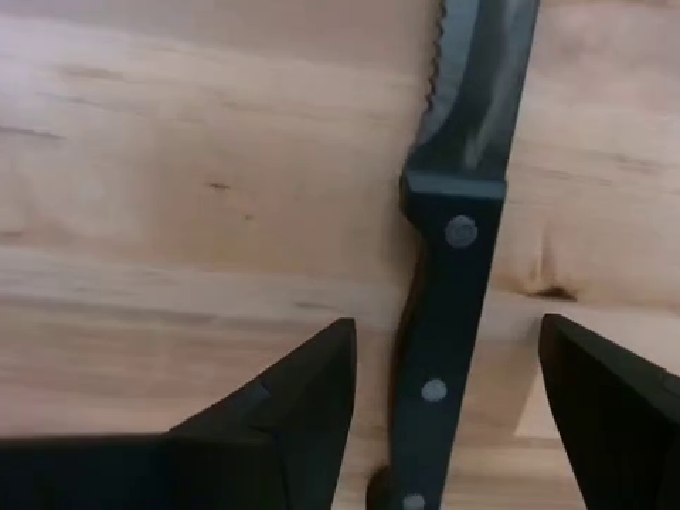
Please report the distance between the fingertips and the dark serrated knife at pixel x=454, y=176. approx 4.0 centimetres
